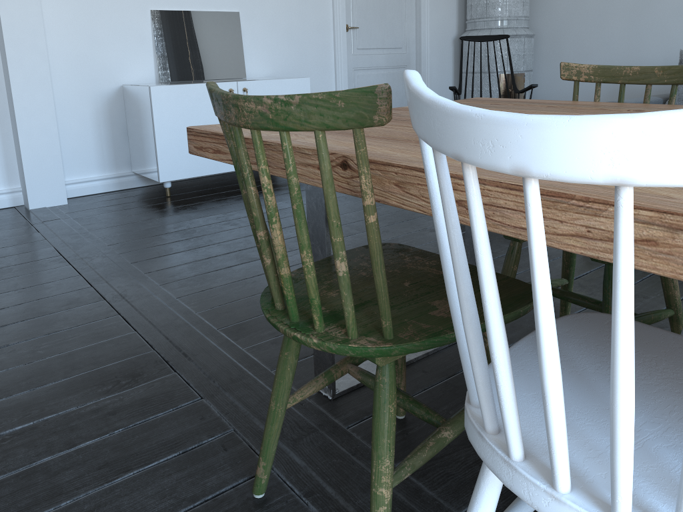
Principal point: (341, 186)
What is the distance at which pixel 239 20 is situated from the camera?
4534 millimetres

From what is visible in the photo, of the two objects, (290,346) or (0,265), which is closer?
(290,346)

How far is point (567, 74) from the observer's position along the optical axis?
168 centimetres

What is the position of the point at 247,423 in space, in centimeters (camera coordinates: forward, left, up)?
(142, 23, -57)

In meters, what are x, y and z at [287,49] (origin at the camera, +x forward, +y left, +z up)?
(4.85, 0.44, 1.13)

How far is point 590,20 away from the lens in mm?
5440

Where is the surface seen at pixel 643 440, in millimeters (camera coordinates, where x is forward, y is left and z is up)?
(638, -329, -276)

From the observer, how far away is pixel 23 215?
3.53 metres

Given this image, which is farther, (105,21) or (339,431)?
(105,21)

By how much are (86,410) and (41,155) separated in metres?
2.59

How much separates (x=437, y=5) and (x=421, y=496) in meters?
5.29

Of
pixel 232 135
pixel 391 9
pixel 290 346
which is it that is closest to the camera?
pixel 232 135

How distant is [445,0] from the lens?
19.3 feet

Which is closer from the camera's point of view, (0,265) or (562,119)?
(562,119)

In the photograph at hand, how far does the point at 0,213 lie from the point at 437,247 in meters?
2.70

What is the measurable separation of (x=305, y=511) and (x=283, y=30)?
4.14m

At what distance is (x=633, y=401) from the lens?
47 centimetres

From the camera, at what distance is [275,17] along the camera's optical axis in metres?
4.74

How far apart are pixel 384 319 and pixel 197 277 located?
1687 millimetres

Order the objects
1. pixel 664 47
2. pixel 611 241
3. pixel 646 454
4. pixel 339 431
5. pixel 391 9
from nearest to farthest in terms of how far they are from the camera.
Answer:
pixel 611 241 → pixel 646 454 → pixel 339 431 → pixel 664 47 → pixel 391 9

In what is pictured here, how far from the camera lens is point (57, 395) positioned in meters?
1.58

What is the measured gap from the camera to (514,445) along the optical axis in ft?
1.98

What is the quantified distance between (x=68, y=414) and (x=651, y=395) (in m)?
1.36
